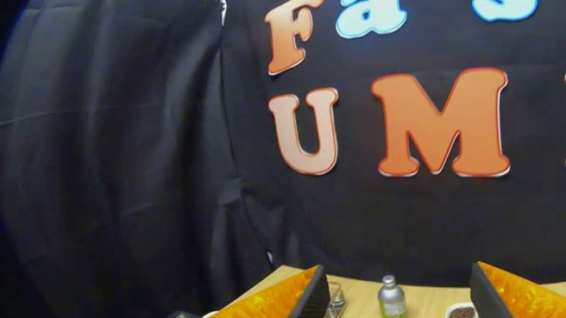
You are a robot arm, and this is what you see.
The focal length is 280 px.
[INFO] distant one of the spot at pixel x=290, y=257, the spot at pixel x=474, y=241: The spot at pixel x=290, y=257
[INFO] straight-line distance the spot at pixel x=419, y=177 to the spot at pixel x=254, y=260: 87.8 cm
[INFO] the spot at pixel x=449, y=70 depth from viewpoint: 56.3 cm
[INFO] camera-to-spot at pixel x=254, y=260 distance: 123.1 cm
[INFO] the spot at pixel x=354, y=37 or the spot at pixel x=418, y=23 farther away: The spot at pixel x=354, y=37
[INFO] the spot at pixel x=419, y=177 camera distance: 69.7 cm
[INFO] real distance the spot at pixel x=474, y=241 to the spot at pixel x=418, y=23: 71.3 cm
